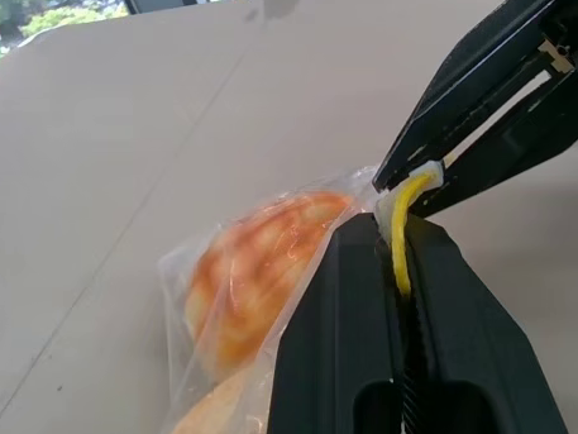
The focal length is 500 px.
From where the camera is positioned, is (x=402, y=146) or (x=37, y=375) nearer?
(x=402, y=146)

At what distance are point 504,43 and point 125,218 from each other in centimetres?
24.3

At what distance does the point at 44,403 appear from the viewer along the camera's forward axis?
217mm

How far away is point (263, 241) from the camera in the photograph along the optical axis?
197mm

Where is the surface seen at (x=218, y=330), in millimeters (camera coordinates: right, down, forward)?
(-26, 42, 191)

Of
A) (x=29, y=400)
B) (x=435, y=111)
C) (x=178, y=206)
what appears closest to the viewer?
(x=435, y=111)

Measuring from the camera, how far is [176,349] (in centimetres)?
20.7

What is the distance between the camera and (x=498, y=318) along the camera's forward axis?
65 mm

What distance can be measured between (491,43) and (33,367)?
22.9 cm

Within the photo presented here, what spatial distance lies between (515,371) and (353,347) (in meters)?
0.020

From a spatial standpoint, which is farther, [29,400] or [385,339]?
[29,400]

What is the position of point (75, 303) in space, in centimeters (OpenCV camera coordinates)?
(-10.4, 4.2, 25.7)

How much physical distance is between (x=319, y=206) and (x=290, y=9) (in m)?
0.392

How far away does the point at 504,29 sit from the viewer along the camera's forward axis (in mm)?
113

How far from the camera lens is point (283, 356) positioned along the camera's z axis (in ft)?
0.213

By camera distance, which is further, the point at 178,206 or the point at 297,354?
the point at 178,206

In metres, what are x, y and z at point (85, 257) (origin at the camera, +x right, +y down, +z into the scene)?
(-0.110, 0.022, 0.283)

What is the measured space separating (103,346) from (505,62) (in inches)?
7.80

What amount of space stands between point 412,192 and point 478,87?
1.49 inches

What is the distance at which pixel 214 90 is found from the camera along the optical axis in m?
0.405

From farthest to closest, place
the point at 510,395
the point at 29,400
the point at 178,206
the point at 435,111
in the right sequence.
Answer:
the point at 178,206 > the point at 29,400 > the point at 435,111 > the point at 510,395

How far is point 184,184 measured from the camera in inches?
12.21

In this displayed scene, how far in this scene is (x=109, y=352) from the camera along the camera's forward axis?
0.222 meters
